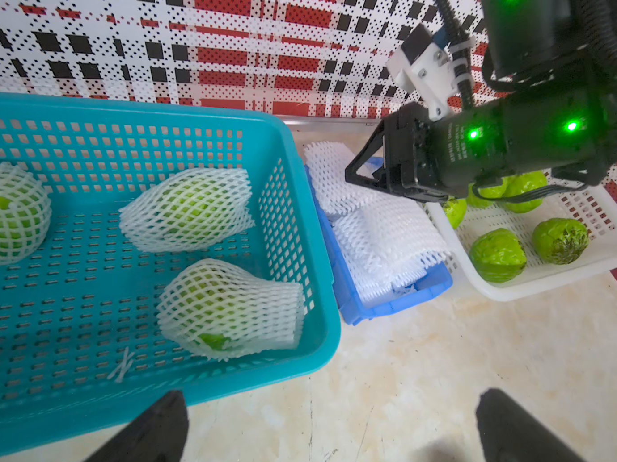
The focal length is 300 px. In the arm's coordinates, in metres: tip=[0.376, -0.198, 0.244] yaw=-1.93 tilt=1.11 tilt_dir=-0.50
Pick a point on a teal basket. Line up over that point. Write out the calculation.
Teal basket: pixel (84, 107)
Going straight down, the gripper lands at: (262, 444)
Error right in the image ≈ -0.200 m
Error up in the image ≈ 0.234 m
Image right, in the arm's axes = (cos(yaw), sin(yaw)) = (cos(-1.93), sin(-1.93)) = (-0.352, -0.936)
Image up, in the arm's axes = (-sin(yaw), cos(yaw)) = (0.936, -0.352)
Move = error right · image right + error up · image up = -0.200 · (-0.352, -0.936) + 0.234 · (0.936, -0.352) = (0.289, 0.105) m
New position = tip + move = (0.376, -0.198) + (0.289, 0.105) = (0.665, -0.093) m
Distance to move = √(0.289² + 0.105²) = 0.307 m
Lined up already (within 0.02 m)? 0.307 ≥ 0.02, so no
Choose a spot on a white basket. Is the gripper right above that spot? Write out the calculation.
White basket: pixel (548, 282)
Going straight down, the gripper lands at: (262, 444)
Error right in the image ≈ 0.290 m
Error up in the image ≈ 0.142 m
Image right, in the arm's axes = (cos(yaw), sin(yaw)) = (cos(-1.93), sin(-1.93)) = (-0.352, -0.936)
Image up, in the arm's axes = (-sin(yaw), cos(yaw)) = (0.936, -0.352)
Move = error right · image right + error up · image up = 0.290 · (-0.352, -0.936) + 0.142 · (0.936, -0.352) = (0.031, -0.321) m
New position = tip + move = (0.376, -0.198) + (0.031, -0.321) = (0.407, -0.519) m
Distance to move = √(0.031² + (-0.321)²) = 0.322 m
Lined up (within 0.02 m)? 0.322 ≥ 0.02, so no
